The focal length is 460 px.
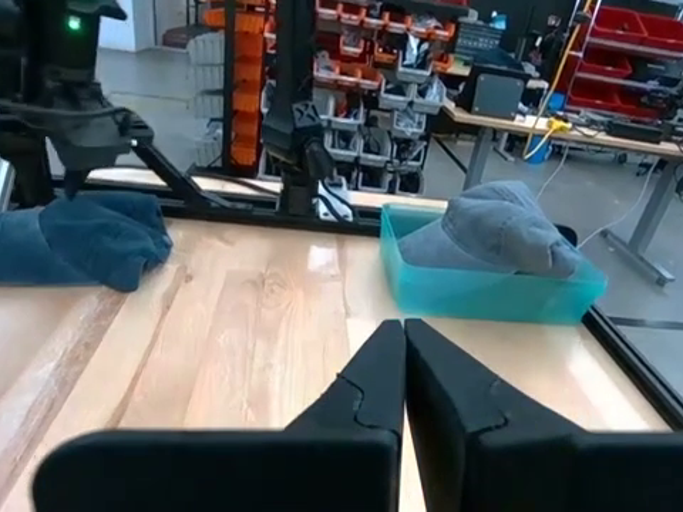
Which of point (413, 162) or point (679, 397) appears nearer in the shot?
point (679, 397)

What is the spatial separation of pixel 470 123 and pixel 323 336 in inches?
76.23

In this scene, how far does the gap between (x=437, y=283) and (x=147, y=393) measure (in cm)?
31.1

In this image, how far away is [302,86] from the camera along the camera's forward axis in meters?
0.598

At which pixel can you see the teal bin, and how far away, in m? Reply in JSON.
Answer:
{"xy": [495, 290], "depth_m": 0.520}

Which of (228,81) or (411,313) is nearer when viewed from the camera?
(411,313)

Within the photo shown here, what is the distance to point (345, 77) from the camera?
85.91 inches

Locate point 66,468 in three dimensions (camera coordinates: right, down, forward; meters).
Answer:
(-0.021, 0.016, 0.036)

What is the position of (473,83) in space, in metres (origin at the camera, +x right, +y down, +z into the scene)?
(0.637, -0.835, 2.195)

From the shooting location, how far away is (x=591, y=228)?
306.4 centimetres

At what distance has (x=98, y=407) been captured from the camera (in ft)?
1.204

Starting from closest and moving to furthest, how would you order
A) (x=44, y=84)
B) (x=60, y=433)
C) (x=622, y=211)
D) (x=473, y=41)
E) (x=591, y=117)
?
(x=60, y=433) → (x=44, y=84) → (x=591, y=117) → (x=622, y=211) → (x=473, y=41)

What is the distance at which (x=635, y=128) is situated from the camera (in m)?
2.313

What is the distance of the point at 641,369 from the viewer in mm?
469

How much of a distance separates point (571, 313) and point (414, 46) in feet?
5.963

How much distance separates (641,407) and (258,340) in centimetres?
38.7

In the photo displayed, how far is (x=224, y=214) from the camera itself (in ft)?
2.214

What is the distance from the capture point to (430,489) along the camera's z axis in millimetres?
79
